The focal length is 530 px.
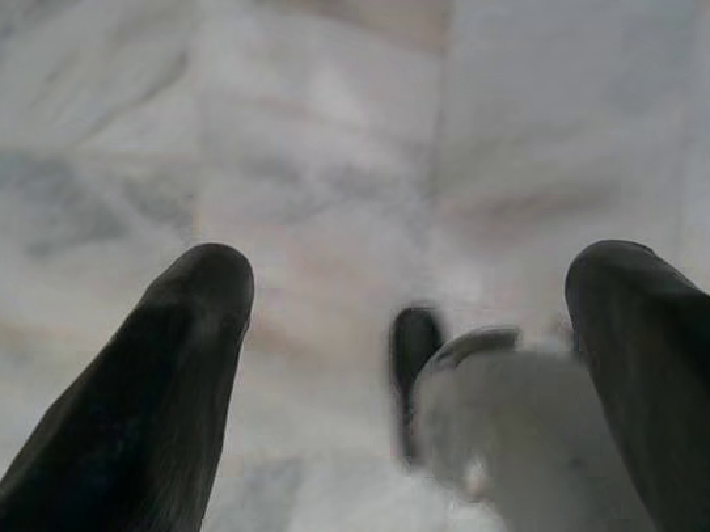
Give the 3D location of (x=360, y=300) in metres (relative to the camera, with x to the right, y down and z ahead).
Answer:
(0.008, 0.040, 0.612)

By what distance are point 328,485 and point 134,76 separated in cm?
51.5

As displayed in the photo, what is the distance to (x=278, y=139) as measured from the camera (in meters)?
0.61

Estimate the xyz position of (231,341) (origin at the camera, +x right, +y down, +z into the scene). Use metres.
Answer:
(-0.020, 0.012, 0.088)

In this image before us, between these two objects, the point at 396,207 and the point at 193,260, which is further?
the point at 396,207

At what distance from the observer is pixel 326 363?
1.998 feet

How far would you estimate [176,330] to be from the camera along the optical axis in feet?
0.23

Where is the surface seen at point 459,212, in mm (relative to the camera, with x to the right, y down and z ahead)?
(124, -63, 618)

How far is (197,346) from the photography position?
70mm

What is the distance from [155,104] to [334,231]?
251mm

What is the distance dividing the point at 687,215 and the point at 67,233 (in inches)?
29.14

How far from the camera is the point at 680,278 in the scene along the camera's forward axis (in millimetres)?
81

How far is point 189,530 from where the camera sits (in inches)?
2.82

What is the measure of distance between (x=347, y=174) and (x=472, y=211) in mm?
153

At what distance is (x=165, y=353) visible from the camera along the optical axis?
0.07 m

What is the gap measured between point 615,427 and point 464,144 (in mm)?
567

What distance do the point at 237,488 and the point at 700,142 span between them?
0.70m

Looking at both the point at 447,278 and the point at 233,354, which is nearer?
the point at 233,354

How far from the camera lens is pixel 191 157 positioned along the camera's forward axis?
602 millimetres

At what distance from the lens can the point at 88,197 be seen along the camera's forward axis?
23.53 inches
